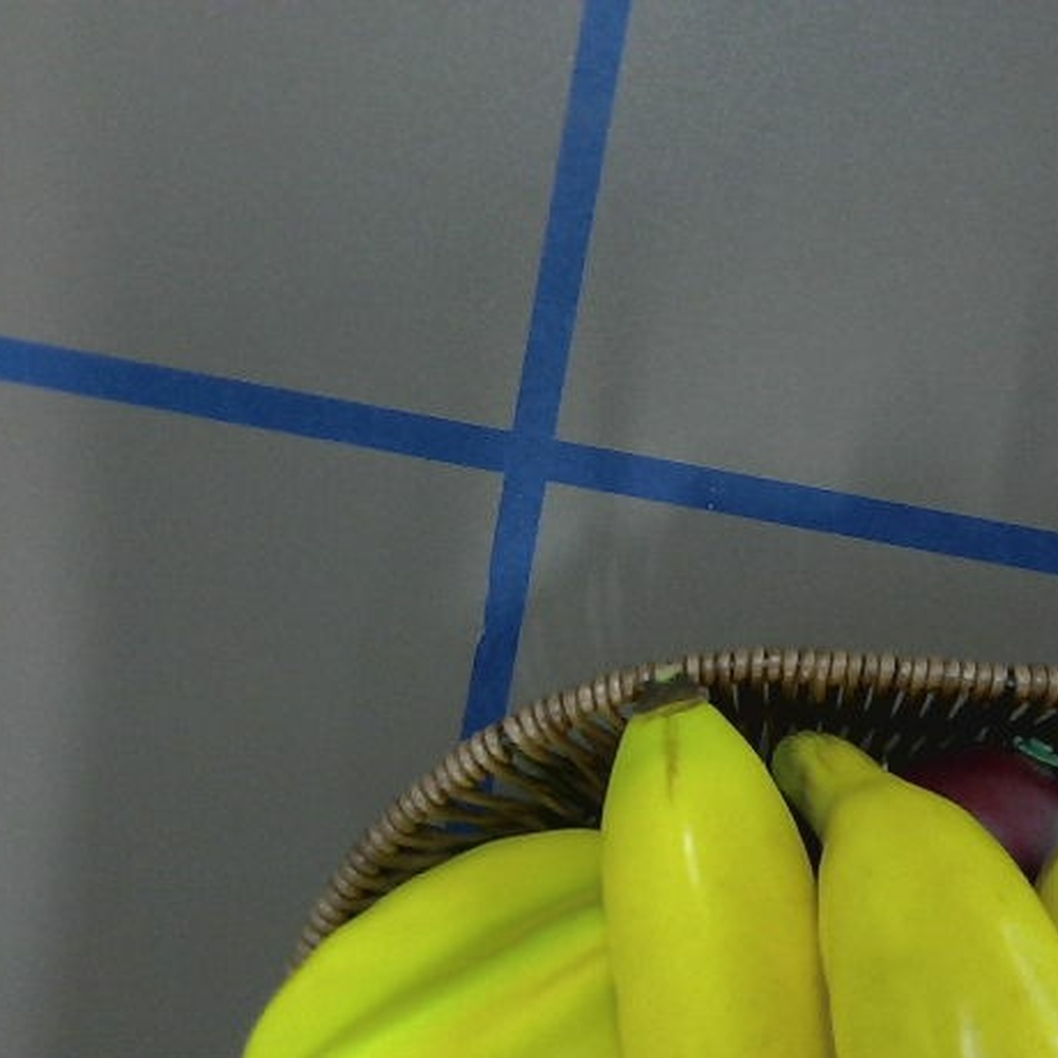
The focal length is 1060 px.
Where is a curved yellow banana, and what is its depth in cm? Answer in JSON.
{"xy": [957, 994], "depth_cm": 13.4}
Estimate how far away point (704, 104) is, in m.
0.25
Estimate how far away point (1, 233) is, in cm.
26.4
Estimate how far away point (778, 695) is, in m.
0.22
